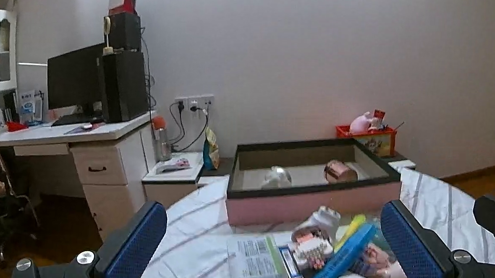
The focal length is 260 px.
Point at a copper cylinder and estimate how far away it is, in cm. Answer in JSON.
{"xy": [339, 172], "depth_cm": 44.1}
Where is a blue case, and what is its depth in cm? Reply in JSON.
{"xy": [341, 260], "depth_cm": 24.0}
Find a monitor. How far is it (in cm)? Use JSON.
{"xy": [76, 86], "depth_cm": 125.8}
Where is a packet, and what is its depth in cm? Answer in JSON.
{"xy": [255, 268], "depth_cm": 23.9}
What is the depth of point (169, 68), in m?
1.443
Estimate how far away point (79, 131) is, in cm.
102.3
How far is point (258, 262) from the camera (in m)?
0.249
